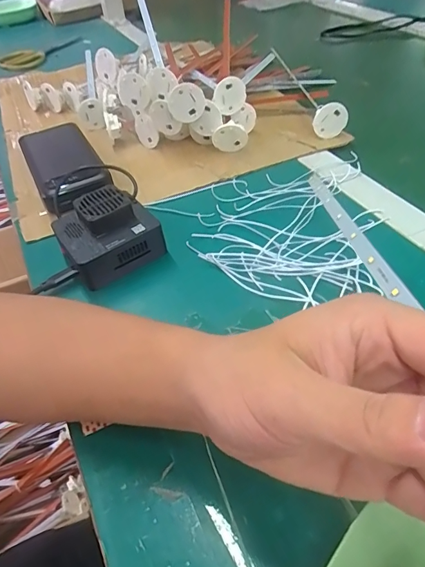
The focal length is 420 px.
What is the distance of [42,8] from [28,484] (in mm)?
1180

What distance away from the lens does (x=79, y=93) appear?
59.4cm

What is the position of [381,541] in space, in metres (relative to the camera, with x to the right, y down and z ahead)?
(0.079, 0.121, 0.195)

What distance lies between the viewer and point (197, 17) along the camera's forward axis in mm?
1196

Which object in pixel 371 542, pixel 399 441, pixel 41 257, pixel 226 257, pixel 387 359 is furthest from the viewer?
pixel 41 257

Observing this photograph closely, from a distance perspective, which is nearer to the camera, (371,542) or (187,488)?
(371,542)

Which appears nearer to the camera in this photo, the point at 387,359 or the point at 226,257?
the point at 387,359

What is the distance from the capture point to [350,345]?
14.2cm

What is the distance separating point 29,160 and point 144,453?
0.457 metres

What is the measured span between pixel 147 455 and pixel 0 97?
631mm

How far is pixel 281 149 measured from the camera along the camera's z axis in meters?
0.476

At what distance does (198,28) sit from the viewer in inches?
46.78

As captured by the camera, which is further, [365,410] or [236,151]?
[236,151]

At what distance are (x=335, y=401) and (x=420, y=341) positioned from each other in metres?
0.034

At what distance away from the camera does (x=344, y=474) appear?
160 mm

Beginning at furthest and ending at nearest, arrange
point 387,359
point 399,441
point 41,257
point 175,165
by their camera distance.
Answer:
point 175,165 > point 41,257 > point 387,359 > point 399,441

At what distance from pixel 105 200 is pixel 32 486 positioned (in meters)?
0.697

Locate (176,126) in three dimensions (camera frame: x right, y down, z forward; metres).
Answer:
(-0.040, -0.174, 0.462)

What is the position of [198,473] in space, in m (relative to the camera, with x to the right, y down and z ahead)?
(-0.008, 0.106, 0.233)

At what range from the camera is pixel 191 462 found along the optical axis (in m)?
0.237

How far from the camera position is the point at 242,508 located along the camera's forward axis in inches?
8.60

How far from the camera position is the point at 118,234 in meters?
0.341

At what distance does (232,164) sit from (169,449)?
32.1 centimetres
